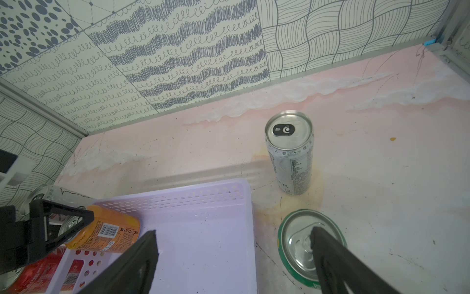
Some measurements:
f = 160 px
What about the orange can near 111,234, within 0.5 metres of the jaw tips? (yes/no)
Yes
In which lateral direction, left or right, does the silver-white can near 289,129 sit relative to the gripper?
Right
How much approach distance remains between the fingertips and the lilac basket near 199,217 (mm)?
About 167 millimetres
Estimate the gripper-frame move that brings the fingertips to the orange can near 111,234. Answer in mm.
218 millimetres left / 178 millimetres down / 131 millimetres forward
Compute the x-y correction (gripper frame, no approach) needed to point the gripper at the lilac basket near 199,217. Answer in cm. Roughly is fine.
7 centimetres left / 18 centimetres down
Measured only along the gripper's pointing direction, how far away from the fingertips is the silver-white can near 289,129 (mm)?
About 118 millimetres
